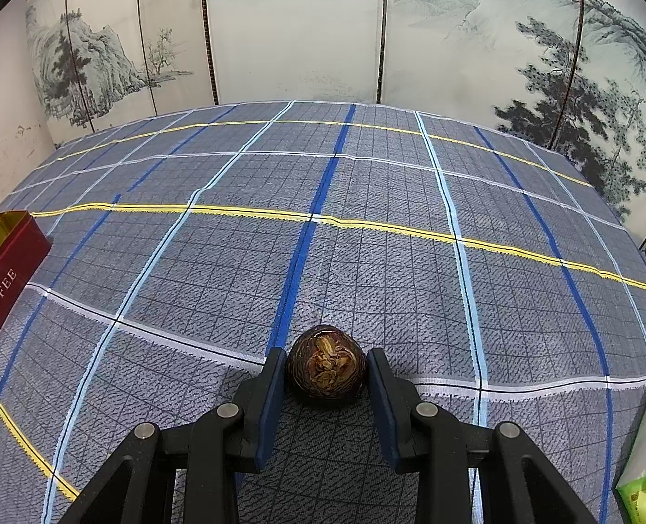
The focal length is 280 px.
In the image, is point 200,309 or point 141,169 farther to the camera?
point 141,169

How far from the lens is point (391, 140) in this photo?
0.31 m

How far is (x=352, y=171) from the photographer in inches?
9.77

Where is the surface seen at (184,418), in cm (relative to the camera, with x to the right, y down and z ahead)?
(-6.3, 7.0, 10.3)

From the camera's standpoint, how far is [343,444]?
0.10m

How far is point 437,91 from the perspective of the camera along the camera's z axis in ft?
1.98

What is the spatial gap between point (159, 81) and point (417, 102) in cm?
97.4

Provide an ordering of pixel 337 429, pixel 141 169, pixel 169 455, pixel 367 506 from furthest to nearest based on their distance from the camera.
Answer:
pixel 141 169 → pixel 337 429 → pixel 367 506 → pixel 169 455

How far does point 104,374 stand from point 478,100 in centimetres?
84.6

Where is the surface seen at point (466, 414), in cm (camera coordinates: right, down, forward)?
(6.6, 6.8, 10.3)

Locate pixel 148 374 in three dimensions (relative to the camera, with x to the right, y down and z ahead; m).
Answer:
(-0.091, 0.056, 0.117)

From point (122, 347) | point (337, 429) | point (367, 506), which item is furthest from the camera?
point (122, 347)

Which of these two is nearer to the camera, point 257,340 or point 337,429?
point 337,429

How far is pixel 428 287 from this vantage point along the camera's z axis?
156mm

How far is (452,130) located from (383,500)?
1.443ft

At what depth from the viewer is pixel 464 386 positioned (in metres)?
0.11

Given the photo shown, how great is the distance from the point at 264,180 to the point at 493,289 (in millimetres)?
200

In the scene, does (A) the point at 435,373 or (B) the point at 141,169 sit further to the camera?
(B) the point at 141,169

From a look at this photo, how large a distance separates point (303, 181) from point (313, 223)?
60 millimetres

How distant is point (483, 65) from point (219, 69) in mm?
735

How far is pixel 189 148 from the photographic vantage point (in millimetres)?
309

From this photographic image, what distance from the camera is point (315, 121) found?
0.35 metres

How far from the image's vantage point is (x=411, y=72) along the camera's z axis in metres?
0.60
